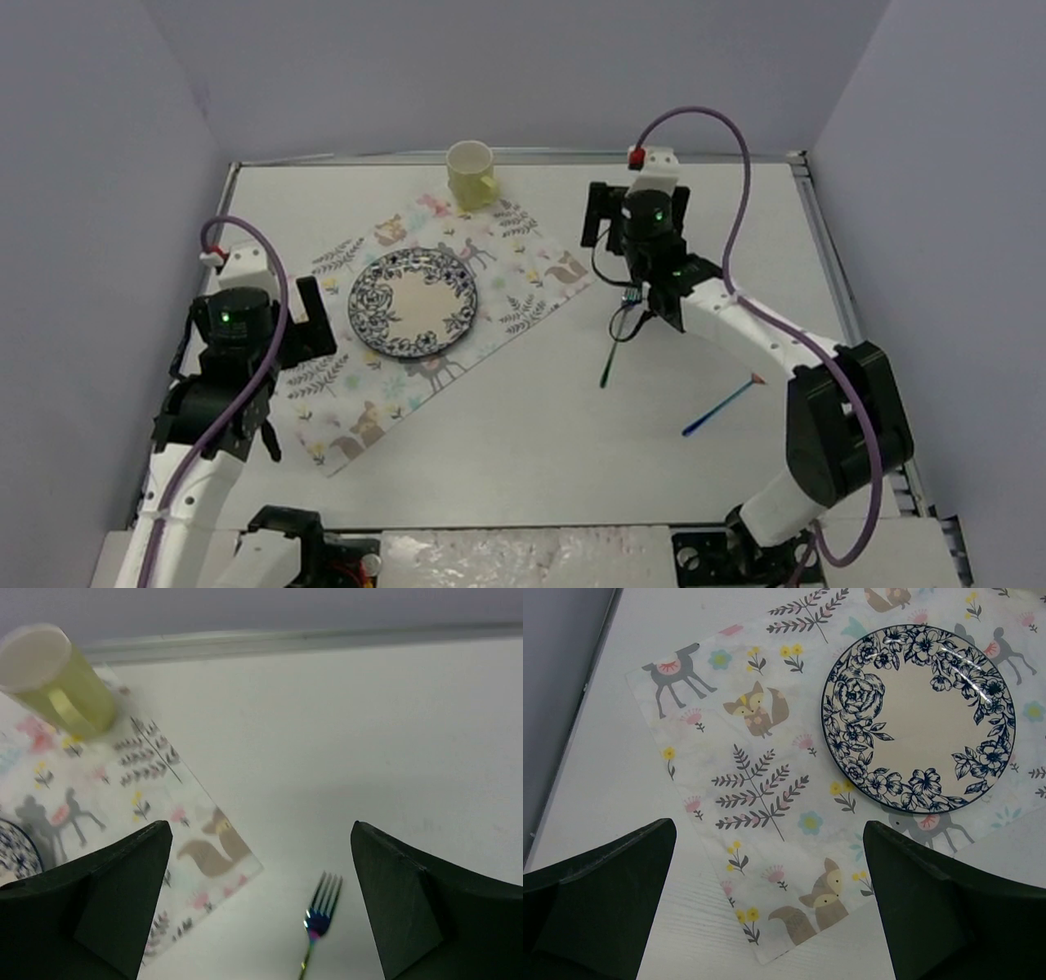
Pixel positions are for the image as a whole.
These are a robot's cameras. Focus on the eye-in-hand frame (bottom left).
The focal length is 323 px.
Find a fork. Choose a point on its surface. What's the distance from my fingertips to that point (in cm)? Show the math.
Where the fingertips would meet: at (258, 828), depth ≈ 14.9 cm
Fork: at (319, 910), depth ≈ 29.5 cm
Ahead = object depth - fingertip depth = 29.5 - 14.9 = 14.6 cm
Right of the fingertips ≈ 5.5 cm
Down from the fingertips ≈ 9.7 cm
Total distance = sqrt(ahead^2 + right^2 + down^2) = sqrt(14.6^2 + 5.5^2 + 9.7^2) = 18.4 cm
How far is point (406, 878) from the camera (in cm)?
9.0
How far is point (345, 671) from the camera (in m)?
0.387
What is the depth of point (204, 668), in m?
0.410
